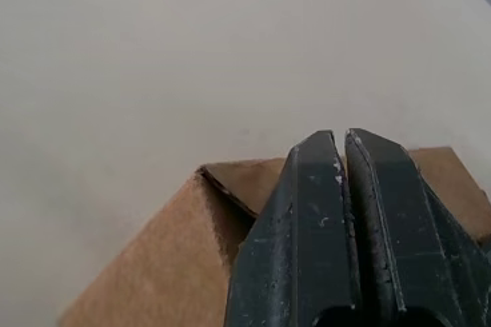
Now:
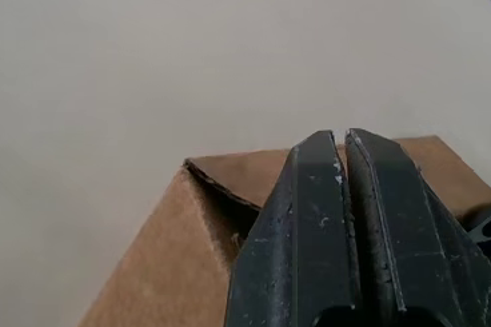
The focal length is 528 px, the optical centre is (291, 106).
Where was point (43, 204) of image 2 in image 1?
[41, 192]
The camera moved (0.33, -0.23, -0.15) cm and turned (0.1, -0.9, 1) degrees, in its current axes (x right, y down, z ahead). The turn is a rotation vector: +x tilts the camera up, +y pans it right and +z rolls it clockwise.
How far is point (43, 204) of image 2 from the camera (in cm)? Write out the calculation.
Match in image 1: (41, 192)
Lens distortion: small
With the camera's turn undone = (41, 192) rotated by (-0.1, 0.9, -1) degrees = (53, 197)
Disparity in x = 53 − 43 = 10 px
Pixels from centre = 53 − 291 = -238 px
Depth = (focal length × move right − pixels from centre × move ahead) / disparity = (528 × 0.33 − (-238) × (-0.15)) / 10 = (174.24 − 35.7) / 10 = 138.54 / 10 = 13.9 cm
